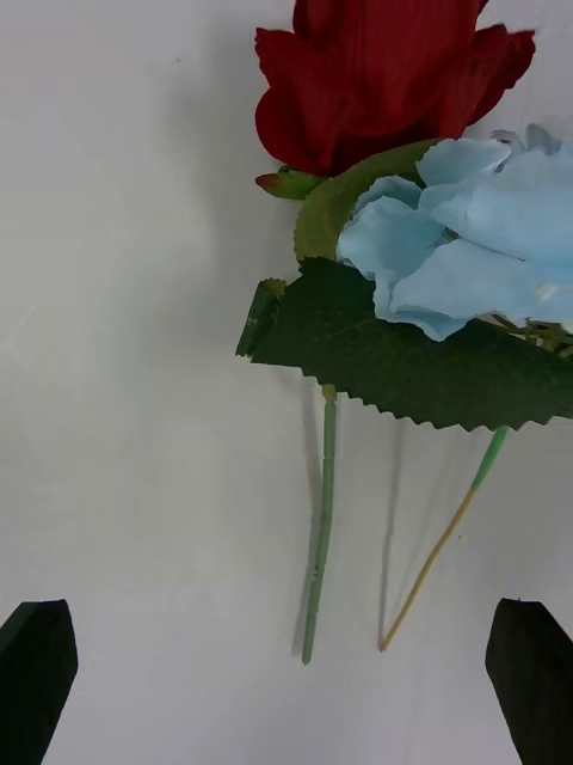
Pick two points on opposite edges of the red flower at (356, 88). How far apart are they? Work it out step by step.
Actual size ≈ 8.2 cm
Edge pixels: (267, 88), (510, 88)
Apparent size = 510 − 267 = 243 px
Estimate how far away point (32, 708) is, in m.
0.088
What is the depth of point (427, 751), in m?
0.325
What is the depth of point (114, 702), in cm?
25.0
